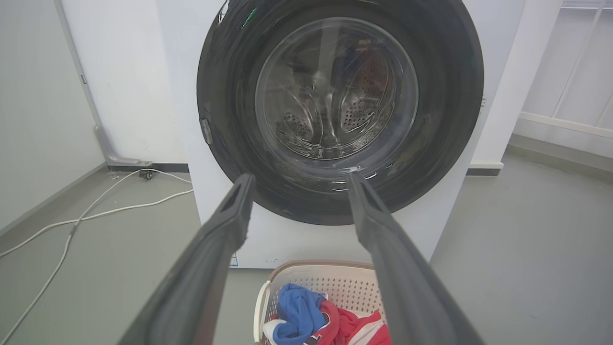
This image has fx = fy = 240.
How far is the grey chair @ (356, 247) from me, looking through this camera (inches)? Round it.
not in frame
What's the depth of the basket @ (325, 269) in this frame (inches)? Round it.
21
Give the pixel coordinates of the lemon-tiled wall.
can't see any lemon-tiled wall
